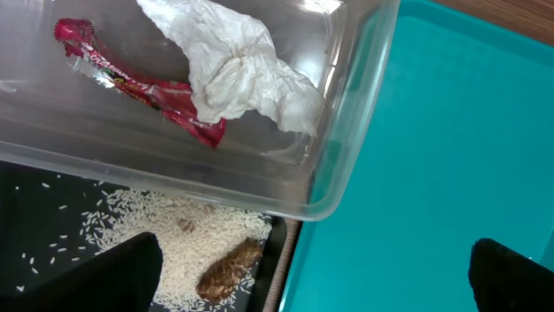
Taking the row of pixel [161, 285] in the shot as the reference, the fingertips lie above it.
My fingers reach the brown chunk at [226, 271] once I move 8.4 centimetres to the left, 17.5 centimetres down and 14.5 centimetres forward.
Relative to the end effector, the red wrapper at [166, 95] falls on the left.
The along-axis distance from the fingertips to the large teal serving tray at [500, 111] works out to 24.7 centimetres.
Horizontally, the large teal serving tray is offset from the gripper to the right.
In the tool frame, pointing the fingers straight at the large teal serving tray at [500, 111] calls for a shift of 19.5 centimetres to the right and 5.3 centimetres down.
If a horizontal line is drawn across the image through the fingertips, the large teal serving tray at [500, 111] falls above it.
